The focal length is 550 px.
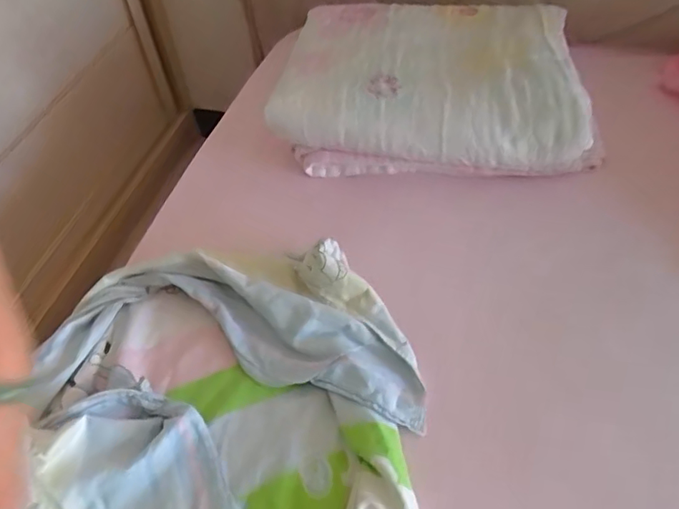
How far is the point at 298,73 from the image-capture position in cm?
72.7

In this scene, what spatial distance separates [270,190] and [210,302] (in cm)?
20.3

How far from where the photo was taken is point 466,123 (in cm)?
67.7

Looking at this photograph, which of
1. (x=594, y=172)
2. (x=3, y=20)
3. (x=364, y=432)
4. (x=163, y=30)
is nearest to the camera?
(x=364, y=432)

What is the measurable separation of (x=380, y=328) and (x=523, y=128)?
11.60 inches

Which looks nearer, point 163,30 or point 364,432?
point 364,432

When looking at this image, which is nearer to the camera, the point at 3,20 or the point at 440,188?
the point at 440,188

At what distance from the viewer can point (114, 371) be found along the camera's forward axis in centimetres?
56.9

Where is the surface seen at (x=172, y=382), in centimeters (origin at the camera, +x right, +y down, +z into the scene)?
(-17.2, 13.2, 57.1)

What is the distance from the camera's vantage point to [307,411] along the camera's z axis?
544 millimetres

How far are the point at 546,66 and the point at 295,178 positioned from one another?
35.6cm

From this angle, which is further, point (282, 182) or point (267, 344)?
point (282, 182)

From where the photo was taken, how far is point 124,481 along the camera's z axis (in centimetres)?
49.9

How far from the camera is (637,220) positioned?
27.53 inches

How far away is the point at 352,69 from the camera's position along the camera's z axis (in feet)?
2.401

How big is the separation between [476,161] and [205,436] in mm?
451

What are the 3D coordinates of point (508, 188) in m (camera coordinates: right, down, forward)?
(0.221, -0.086, 0.727)

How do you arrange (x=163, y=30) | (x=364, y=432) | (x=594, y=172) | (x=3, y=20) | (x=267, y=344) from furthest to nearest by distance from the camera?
1. (x=163, y=30)
2. (x=3, y=20)
3. (x=594, y=172)
4. (x=267, y=344)
5. (x=364, y=432)

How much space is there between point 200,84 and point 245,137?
2.197 feet

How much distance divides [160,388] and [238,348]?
0.290 feet

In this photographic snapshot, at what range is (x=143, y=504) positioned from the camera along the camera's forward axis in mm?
496

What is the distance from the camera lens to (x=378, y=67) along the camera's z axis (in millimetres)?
722

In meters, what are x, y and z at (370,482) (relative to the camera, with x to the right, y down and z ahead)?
(0.026, 0.198, 0.488)
